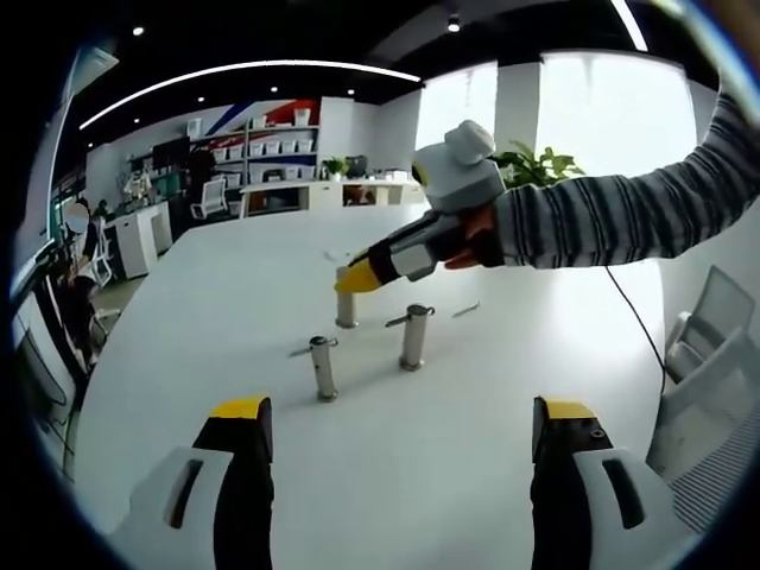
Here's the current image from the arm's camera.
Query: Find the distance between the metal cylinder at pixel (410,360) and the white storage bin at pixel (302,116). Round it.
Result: about 216 inches
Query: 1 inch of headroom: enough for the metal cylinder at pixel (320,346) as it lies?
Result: no
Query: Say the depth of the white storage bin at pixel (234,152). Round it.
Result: about 138 inches
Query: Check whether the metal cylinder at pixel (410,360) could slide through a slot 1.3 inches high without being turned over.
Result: no
